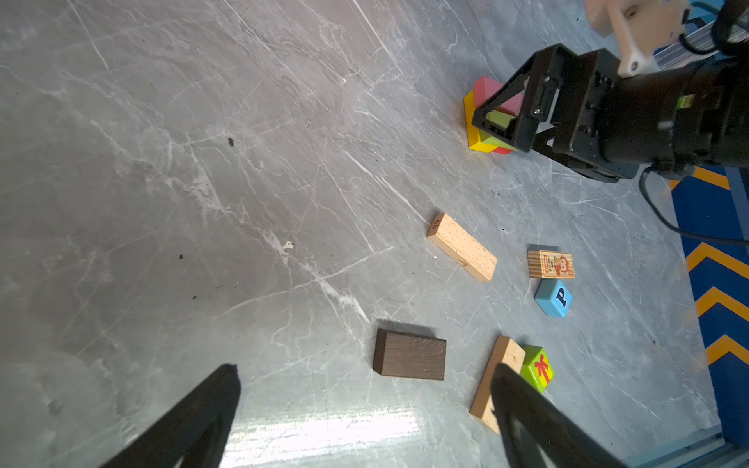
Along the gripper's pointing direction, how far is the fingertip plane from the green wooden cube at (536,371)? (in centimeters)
10.6

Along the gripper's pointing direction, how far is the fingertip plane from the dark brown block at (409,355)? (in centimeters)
8.2

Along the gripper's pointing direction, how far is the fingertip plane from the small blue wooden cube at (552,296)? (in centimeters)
15.9

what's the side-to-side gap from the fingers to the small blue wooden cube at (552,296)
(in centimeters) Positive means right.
20.5

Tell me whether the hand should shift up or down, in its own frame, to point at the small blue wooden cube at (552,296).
down

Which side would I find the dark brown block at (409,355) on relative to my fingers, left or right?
right

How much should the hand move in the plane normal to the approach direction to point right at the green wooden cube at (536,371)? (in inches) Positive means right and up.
[6.6, -5.5]

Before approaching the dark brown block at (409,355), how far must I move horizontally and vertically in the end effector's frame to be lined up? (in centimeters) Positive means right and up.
[3.7, -8.8]

